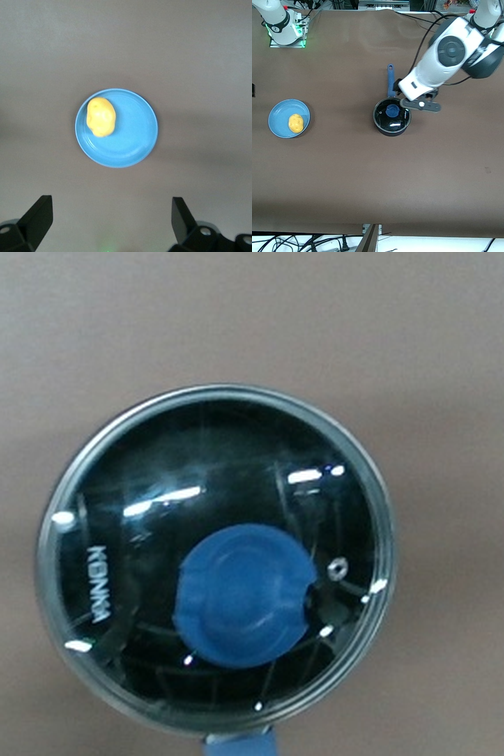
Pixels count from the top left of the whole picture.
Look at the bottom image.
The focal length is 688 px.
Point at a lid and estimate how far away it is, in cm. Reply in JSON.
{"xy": [218, 555], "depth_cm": 28.2}
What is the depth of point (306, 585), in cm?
28.9
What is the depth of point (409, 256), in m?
0.387
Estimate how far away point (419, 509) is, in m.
0.425
